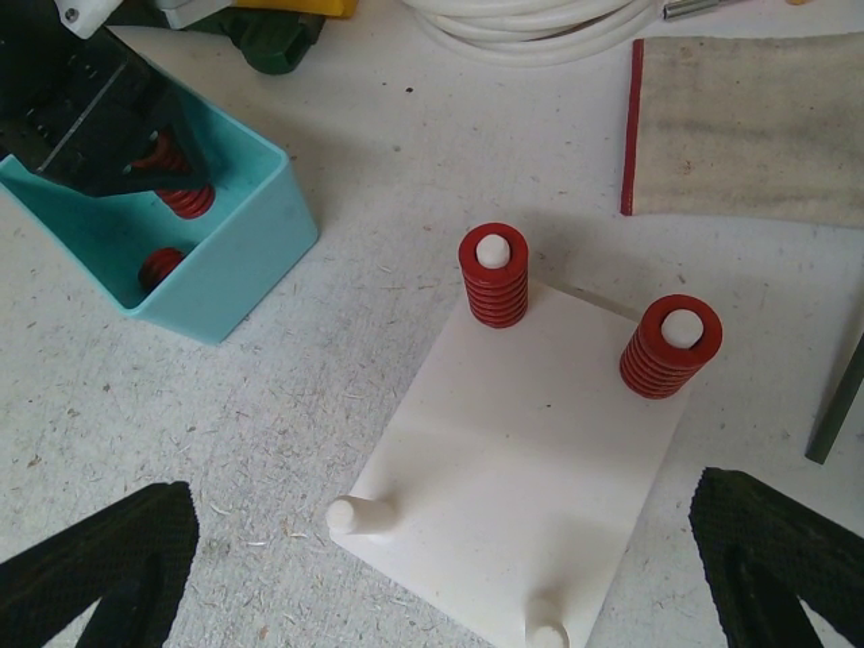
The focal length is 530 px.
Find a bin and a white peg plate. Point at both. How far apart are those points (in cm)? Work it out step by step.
Bin: pixel (230, 257), depth ≈ 26.0 cm
White peg plate: pixel (540, 459), depth ≈ 24.0 cm
Gap across the image ≈ 17.8 cm
Depth gap = 26.0 − 24.0 = 2.0 cm
Straight-line distance = √(gap across the image² + depth gap²) = √(17.8² + 2.0²) = 17.9 cm
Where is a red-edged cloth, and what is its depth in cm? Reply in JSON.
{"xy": [756, 122], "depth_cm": 28.5}
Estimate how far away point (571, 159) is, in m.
0.313
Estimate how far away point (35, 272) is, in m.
0.345
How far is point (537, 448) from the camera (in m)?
0.242
